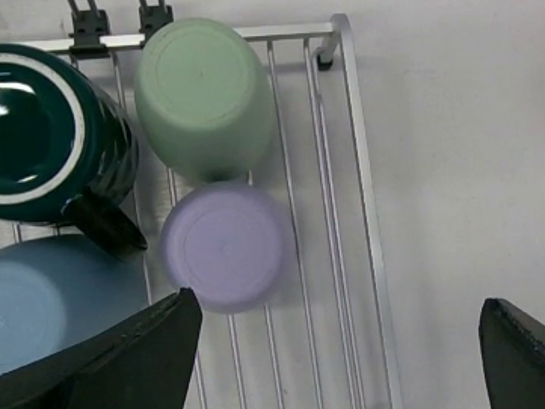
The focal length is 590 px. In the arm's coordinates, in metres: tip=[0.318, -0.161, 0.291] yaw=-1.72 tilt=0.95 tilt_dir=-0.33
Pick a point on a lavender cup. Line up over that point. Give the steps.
Lavender cup: pixel (225, 245)
Where the gripper would land: (283, 288)
Offset right in the picture ≈ -0.027 m
Offset up in the picture ≈ 0.019 m
Picture right, in the arm's axes = (cos(yaw), sin(yaw)) = (cos(-1.72), sin(-1.72)) = (-0.149, -0.989)
Picture up, in the arm's axes = (-sin(yaw), cos(yaw)) = (0.989, -0.149)
Move = offset right × picture right + offset up × picture up = -0.027 × (-0.149, -0.989) + 0.019 × (0.989, -0.149) = (0.023, 0.024) m
Target = tip + move = (0.318, -0.161) + (0.023, 0.024) = (0.341, -0.137) m
Length of the move = √(0.023² + 0.024²) = 0.033 m
Lined up to begin with (within 0.02 m)? 0.033 ≥ 0.02, so no
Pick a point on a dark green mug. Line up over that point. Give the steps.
Dark green mug: pixel (3, 136)
Where the gripper would land: (283, 288)
Offset right in the picture ≈ -0.127 m
Offset up in the picture ≈ 0.068 m
Picture right, in the arm's axes = (cos(yaw), sin(yaw)) = (cos(-1.72), sin(-1.72)) = (-0.149, -0.989)
Picture up, in the arm's axes = (-sin(yaw), cos(yaw)) = (0.989, -0.149)
Move = offset right × picture right + offset up × picture up = -0.127 × (-0.149, -0.989) + 0.068 × (0.989, -0.149) = (0.086, 0.115) m
Target = tip + move = (0.318, -0.161) + (0.086, 0.115) = (0.404, -0.046) m
Length of the move = √(0.086² + 0.115²) = 0.144 m
Lined up to begin with (within 0.02 m)? 0.144 ≥ 0.02, so no
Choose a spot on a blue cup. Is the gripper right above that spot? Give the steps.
Blue cup: pixel (24, 307)
Where the gripper would land: (283, 288)
Offset right in the picture ≈ -0.110 m
Offset up in the picture ≈ -0.008 m
Picture right, in the arm's axes = (cos(yaw), sin(yaw)) = (cos(-1.72), sin(-1.72)) = (-0.149, -0.989)
Picture up, in the arm's axes = (-sin(yaw), cos(yaw)) = (0.989, -0.149)
Move = offset right × picture right + offset up × picture up = -0.110 × (-0.149, -0.989) + (-0.008) × (0.989, -0.149) = (0.008, 0.110) m
Target = tip + move = (0.318, -0.161) + (0.008, 0.110) = (0.326, -0.051) m
Length of the move = √(0.008² + 0.110²) = 0.110 m
Lined up (within 0.02 m)? 0.110 ≥ 0.02, so no
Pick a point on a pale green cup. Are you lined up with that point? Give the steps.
Pale green cup: pixel (201, 98)
Where the gripper would land: (283, 288)
Offset right in the picture ≈ -0.039 m
Offset up in the picture ≈ 0.084 m
Picture right, in the arm's axes = (cos(yaw), sin(yaw)) = (cos(-1.72), sin(-1.72)) = (-0.149, -0.989)
Picture up, in the arm's axes = (-sin(yaw), cos(yaw)) = (0.989, -0.149)
Move = offset right × picture right + offset up × picture up = -0.039 × (-0.149, -0.989) + 0.084 × (0.989, -0.149) = (0.089, 0.026) m
Target = tip + move = (0.318, -0.161) + (0.089, 0.026) = (0.407, -0.135) m
Length of the move = √(0.089² + 0.026²) = 0.093 m
Lined up (within 0.02 m)? 0.093 ≥ 0.02, so no
